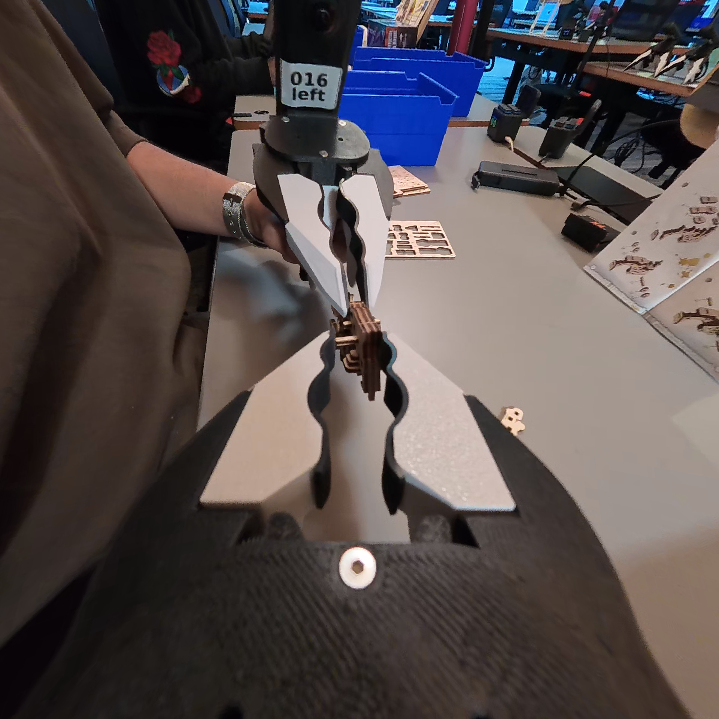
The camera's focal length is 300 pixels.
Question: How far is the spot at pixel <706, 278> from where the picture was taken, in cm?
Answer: About 27.9 cm

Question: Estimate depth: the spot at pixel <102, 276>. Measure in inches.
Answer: About 7.9 in

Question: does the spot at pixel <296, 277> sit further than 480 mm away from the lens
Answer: No

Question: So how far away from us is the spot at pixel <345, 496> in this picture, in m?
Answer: About 0.194 m

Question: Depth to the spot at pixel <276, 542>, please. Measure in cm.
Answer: About 5.4 cm

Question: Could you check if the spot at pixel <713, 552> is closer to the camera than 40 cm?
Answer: Yes

